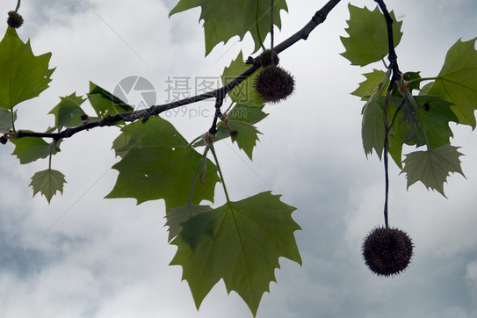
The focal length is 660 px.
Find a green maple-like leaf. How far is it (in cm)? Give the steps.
Location: (237, 247)
Endpoints: (183, 273), (293, 220)
Apparent size = sqrt((293 - 183)^2 + (273 - 220)^2) = 122 px
True size ≈ 6.5 cm
Depth = focal length * true size / apparent size = 660 * 6.5 / 122 = 35.2 cm
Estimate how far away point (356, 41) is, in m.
0.42
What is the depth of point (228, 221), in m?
0.35
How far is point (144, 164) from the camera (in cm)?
34.9
